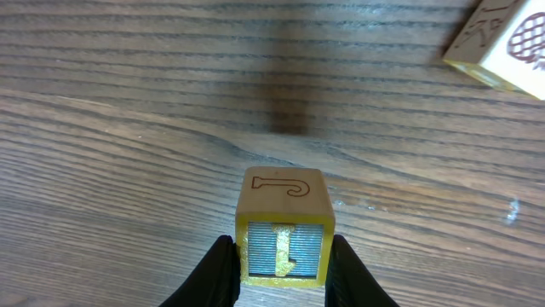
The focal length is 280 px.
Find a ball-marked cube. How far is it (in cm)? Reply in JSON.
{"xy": [284, 210], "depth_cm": 8.3}
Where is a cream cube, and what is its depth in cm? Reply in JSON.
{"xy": [496, 51], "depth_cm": 9.6}
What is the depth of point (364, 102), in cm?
13.5
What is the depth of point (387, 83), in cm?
13.1
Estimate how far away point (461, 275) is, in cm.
17.1
